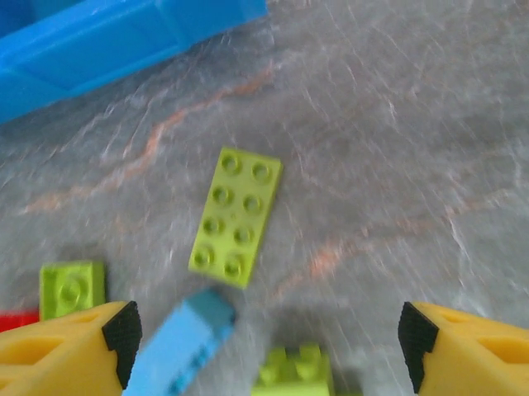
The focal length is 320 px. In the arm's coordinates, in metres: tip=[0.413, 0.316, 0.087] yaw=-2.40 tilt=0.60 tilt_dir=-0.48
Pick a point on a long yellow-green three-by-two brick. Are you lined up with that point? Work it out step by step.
Long yellow-green three-by-two brick: at (241, 194)
Where the gripper would land if it went straight down: (300, 280)
Gap right in the image ≈ -0.026 m
Gap up in the image ≈ 0.043 m
Image right, in the arm's axes = (cos(yaw), sin(yaw)) = (cos(-2.40), sin(-2.40)) = (-0.737, -0.675)
Image up, in the arm's axes = (-sin(yaw), cos(yaw)) = (0.675, -0.737)
Move = gap right · image right + gap up · image up = -0.026 · (-0.737, -0.675) + 0.043 · (0.675, -0.737) = (0.048, -0.014) m
Goal = tip + move = (0.413, 0.316) + (0.048, -0.014) = (0.461, 0.302) m
Length of the move = √(0.048² + (-0.014)²) = 0.050 m
Lined up (within 0.02 m)? 0.050 ≥ 0.02, so no
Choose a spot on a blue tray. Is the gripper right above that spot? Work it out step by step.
Blue tray: at (64, 47)
Where the gripper would land if it went straight down: (300, 280)
Gap right in the image ≈ -0.092 m
Gap up in the image ≈ 0.103 m
Image right, in the arm's axes = (cos(yaw), sin(yaw)) = (cos(-2.40), sin(-2.40)) = (-0.737, -0.675)
Image up, in the arm's axes = (-sin(yaw), cos(yaw)) = (0.675, -0.737)
Move = gap right · image right + gap up · image up = -0.092 · (-0.737, -0.675) + 0.103 · (0.675, -0.737) = (0.137, -0.014) m
Goal = tip + move = (0.413, 0.316) + (0.137, -0.014) = (0.550, 0.302) m
Length of the move = √(0.137² + (-0.014)²) = 0.138 m
Lined up (within 0.02 m)? 0.138 ≥ 0.02, so no
